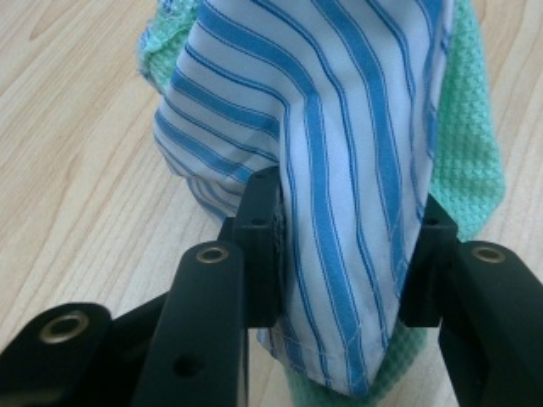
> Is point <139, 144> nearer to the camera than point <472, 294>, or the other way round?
Point <472, 294>
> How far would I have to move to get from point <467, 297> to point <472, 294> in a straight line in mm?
2 mm
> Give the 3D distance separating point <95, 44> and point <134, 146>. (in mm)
62 mm
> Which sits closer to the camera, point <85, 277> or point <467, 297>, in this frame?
Point <467, 297>
